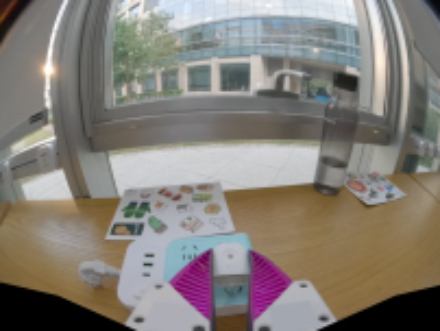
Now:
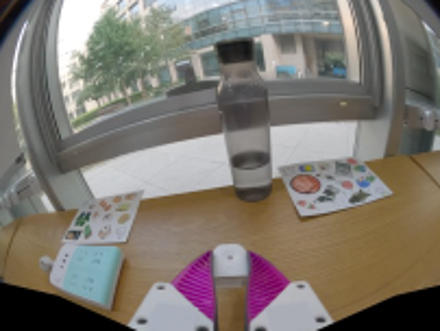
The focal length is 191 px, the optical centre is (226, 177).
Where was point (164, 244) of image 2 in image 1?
[283, 229]
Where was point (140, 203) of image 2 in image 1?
[224, 194]
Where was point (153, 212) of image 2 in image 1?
[248, 202]
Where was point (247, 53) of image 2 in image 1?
[353, 86]
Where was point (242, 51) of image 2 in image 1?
[352, 84]
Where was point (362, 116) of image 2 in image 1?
[381, 142]
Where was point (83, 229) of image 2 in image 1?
[146, 222]
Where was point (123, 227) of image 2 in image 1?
[218, 218]
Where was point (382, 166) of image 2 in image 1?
[394, 179]
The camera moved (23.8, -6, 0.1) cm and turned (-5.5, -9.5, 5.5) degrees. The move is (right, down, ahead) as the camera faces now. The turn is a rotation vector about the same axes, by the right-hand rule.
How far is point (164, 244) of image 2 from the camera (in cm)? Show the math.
Same point in image 1: (283, 229)
Lens distortion: too large to triangulate
Estimated depth ≈ 27.0 cm
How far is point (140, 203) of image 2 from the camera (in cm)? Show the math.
Same point in image 1: (224, 194)
Lens distortion: too large to triangulate
Estimated depth ≈ 36.8 cm
